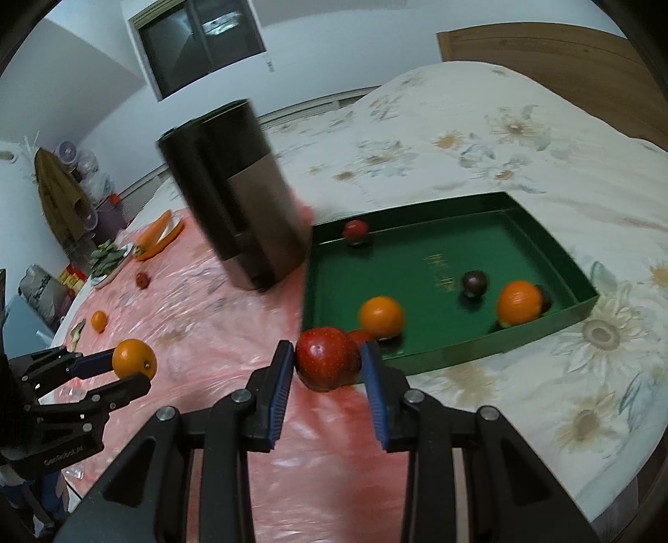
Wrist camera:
does the camera sit more than 1000 mm from the point at 129,207
Write 1 for yes and 0 for no. 1
Give me the range from the camera to the point at 526,250. 251 mm from the camera.
i need the depth for the point at 507,316 Close to 173 mm.
Is the point at 375,424 less than 40 mm from the camera? Write 1 for yes and 0 for no. 0
Is the point at 311,274 more in the foreground than the point at 320,62? Write 1 for yes and 0 for no. 1
